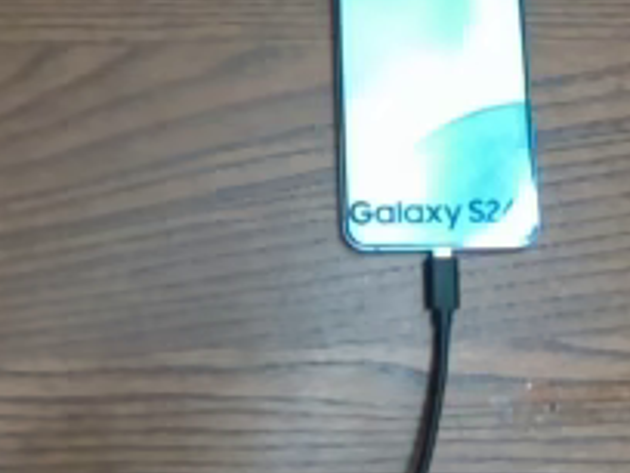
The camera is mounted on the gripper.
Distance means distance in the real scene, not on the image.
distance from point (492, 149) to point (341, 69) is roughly 67 millimeters
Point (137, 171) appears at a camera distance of 384 millimeters.
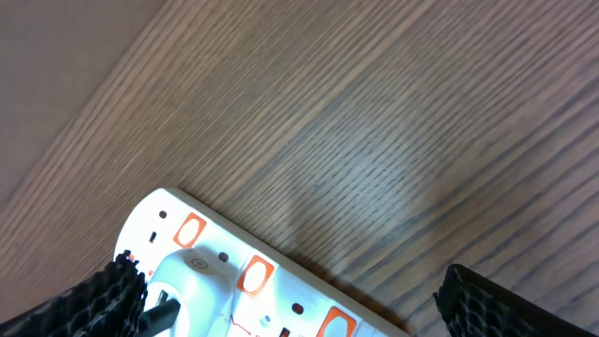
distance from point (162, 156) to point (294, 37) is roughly 136 millimeters
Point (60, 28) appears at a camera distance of 224 millimeters.
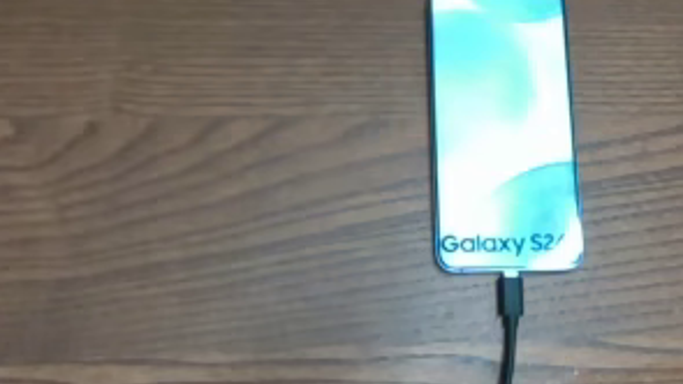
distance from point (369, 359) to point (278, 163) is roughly 111 millimeters
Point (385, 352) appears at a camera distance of 368 millimeters.
